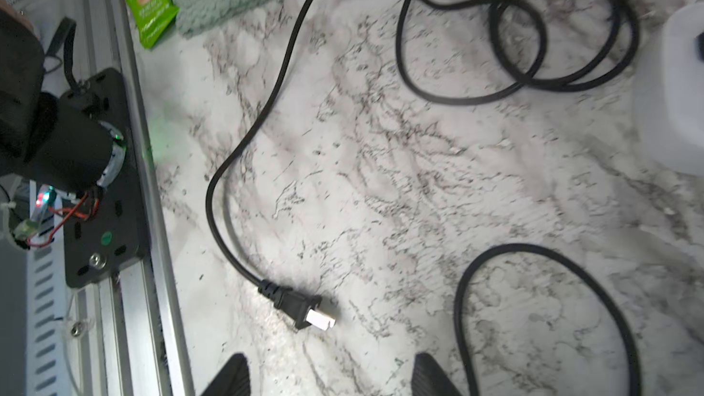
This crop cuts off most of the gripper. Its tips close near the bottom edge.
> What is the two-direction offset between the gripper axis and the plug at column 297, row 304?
Move 2.3 cm to the left and 6.0 cm down.
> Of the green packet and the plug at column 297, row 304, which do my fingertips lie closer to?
The plug is closer.
